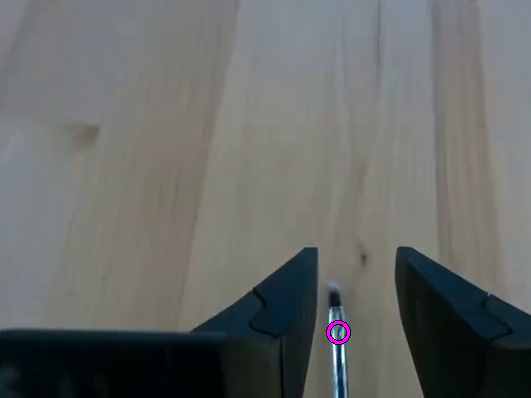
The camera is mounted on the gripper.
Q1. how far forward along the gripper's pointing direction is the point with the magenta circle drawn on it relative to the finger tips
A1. Roughly 0.6cm ahead of the tips.

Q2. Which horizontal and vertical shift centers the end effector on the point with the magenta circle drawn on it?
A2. 0.3cm left and 3.0cm down, then it's aligned.

